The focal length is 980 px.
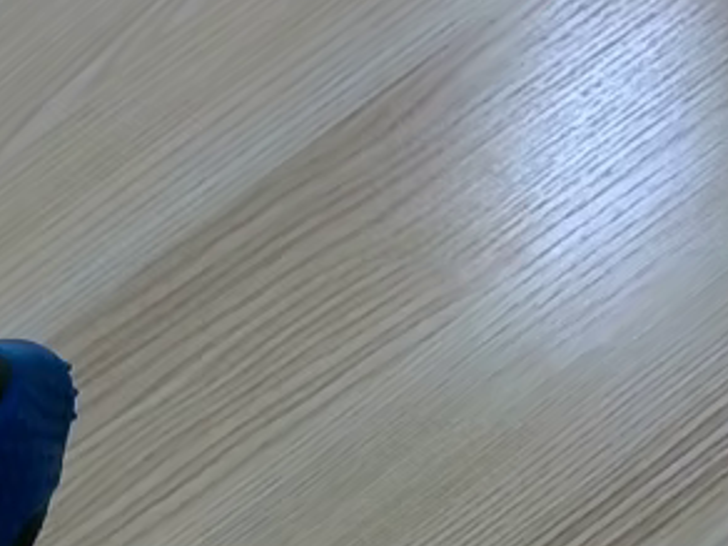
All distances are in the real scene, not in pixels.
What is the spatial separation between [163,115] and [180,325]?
7.9 cm

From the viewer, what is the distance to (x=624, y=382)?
10.64 inches

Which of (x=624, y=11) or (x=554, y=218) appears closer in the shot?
(x=554, y=218)

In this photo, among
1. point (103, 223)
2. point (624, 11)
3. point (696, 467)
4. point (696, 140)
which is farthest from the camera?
point (103, 223)

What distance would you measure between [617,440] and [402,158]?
112 millimetres

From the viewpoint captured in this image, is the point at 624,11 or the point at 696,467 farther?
the point at 624,11

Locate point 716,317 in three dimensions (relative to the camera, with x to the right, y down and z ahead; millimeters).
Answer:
(98, 13, 271)

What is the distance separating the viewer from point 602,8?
320mm

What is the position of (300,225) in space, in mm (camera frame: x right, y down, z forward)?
(-20, -14, 317)

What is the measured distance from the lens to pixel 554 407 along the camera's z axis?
273 mm

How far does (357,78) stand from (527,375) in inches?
4.66

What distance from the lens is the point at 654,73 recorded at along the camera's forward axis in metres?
0.306

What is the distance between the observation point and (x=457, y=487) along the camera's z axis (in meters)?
0.271

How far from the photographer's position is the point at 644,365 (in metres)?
0.271

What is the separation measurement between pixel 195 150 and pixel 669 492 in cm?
19.0

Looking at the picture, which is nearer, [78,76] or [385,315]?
[385,315]

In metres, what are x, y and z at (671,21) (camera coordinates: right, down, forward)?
(0.095, -0.077, 0.312)

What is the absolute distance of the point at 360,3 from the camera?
13.61 inches

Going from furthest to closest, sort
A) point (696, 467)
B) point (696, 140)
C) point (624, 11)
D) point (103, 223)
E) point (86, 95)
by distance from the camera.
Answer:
point (86, 95)
point (103, 223)
point (624, 11)
point (696, 140)
point (696, 467)

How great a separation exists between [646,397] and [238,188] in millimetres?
148

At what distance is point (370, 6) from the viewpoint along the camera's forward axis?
1.130 ft

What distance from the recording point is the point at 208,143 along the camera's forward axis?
34.0 cm

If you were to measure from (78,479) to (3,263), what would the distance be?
87 millimetres
